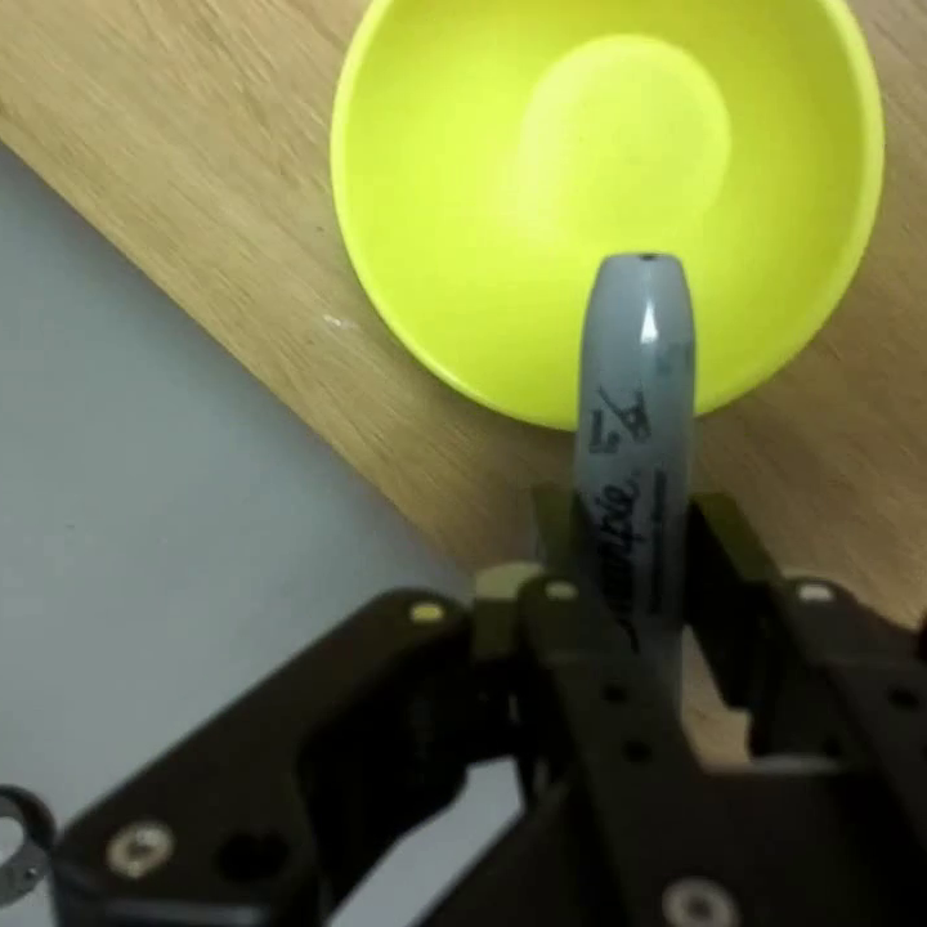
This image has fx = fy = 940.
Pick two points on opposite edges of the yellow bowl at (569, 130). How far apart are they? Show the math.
Real span ≈ 16.7 cm
Opposite edges: (337, 214), (873, 214)
Apparent span = 873 - 337 = 536 px
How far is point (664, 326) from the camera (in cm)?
15.3
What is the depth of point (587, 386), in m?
0.159
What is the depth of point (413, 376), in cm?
41.9
